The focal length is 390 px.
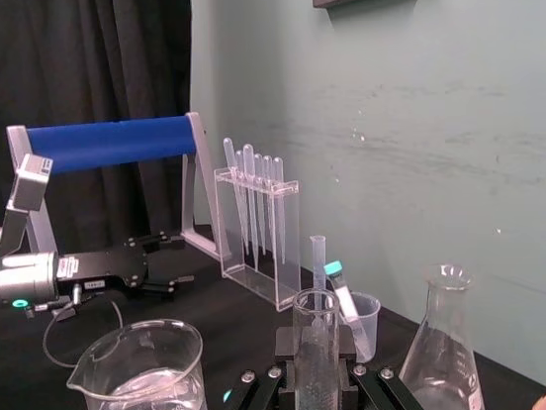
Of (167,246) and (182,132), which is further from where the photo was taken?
(182,132)

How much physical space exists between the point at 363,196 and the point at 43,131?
64.7 cm

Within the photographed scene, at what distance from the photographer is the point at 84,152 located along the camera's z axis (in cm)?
61.2

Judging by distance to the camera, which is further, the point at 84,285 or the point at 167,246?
the point at 167,246

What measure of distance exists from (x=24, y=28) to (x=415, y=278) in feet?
3.896

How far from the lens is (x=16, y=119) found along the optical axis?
1118 mm

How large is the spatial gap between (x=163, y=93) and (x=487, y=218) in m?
0.797

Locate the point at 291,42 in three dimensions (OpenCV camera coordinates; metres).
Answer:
(0.048, -0.421, 0.999)

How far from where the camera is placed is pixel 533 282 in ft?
2.083

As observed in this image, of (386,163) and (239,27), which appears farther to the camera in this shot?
(239,27)

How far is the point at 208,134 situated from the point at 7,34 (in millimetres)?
653

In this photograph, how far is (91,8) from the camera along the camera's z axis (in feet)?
3.295

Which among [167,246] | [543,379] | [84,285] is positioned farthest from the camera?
[543,379]

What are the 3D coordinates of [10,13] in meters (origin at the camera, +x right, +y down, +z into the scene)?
(-0.692, -0.506, 1.047)

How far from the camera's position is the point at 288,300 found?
58.3cm

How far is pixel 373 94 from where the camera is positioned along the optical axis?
2.704 ft

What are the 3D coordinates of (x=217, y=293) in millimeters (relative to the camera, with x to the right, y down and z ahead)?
(-89, 142, 632)

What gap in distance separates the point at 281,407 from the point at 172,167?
941 mm

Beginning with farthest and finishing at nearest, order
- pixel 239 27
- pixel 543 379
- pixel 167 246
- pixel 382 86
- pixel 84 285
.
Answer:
pixel 239 27, pixel 382 86, pixel 543 379, pixel 167 246, pixel 84 285

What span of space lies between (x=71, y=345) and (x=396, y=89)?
0.710 m

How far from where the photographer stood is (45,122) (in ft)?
3.730

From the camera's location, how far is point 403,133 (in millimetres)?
783

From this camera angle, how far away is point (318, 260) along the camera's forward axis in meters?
0.496
